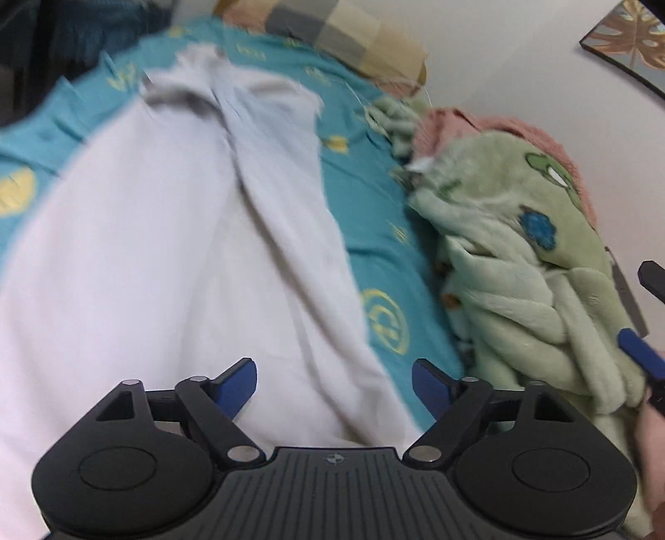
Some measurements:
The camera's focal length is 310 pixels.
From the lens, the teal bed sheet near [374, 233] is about 39.1 centimetres away.
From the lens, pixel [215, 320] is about 20.3 centimetres away.
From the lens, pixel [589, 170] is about 65.6 centimetres away.
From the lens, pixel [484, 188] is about 39.6 centimetres away.
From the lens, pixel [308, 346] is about 22.9 centimetres away.
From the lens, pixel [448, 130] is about 52.8 centimetres away.
